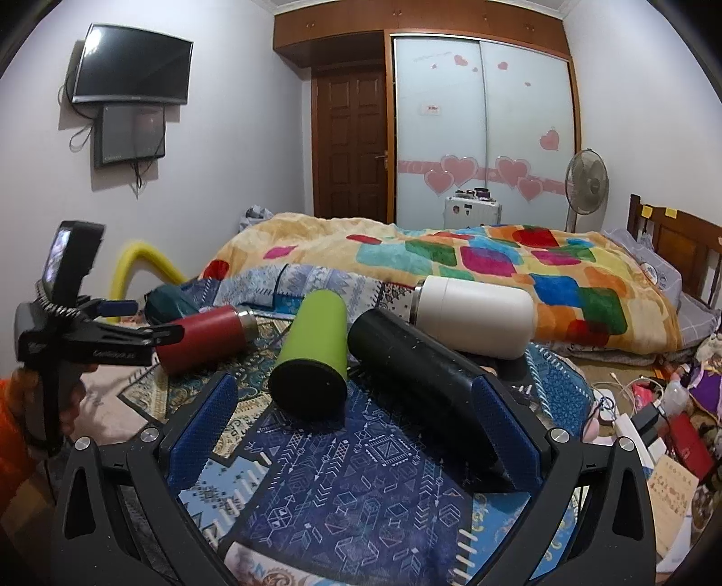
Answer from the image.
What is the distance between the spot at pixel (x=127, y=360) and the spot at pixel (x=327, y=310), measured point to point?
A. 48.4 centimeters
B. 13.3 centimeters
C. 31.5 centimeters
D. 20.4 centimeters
D
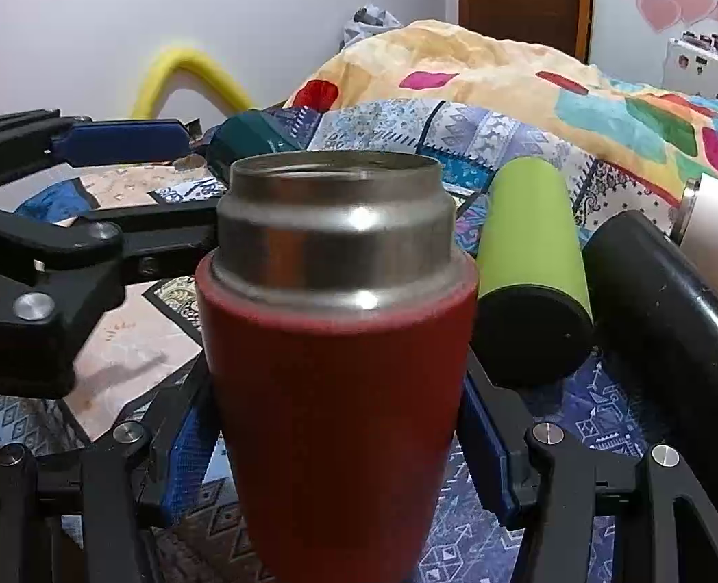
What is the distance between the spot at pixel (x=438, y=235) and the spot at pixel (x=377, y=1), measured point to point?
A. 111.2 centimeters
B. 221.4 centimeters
B
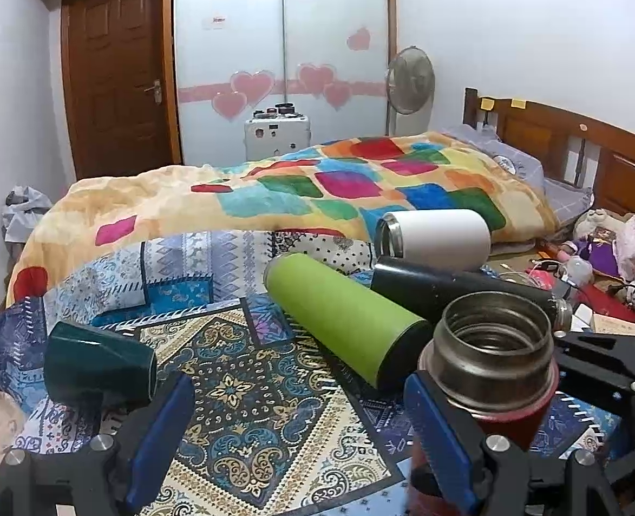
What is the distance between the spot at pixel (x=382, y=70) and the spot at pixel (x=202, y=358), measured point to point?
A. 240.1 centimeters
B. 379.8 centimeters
A
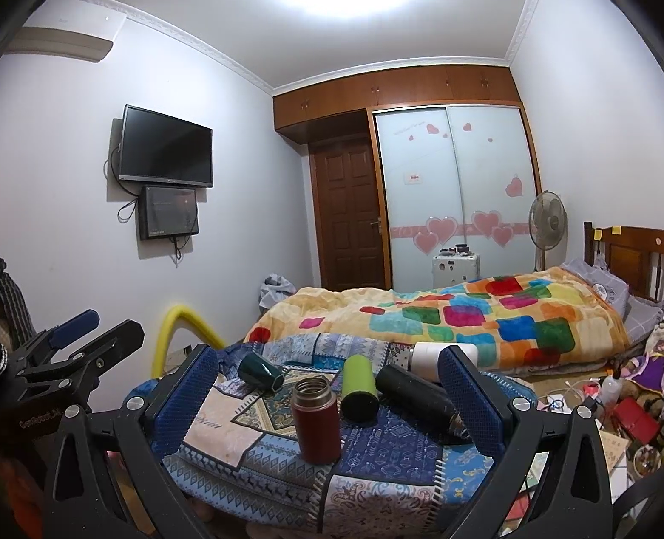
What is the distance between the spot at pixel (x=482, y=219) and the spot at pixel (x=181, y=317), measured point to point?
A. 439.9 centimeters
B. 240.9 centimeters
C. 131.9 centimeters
B
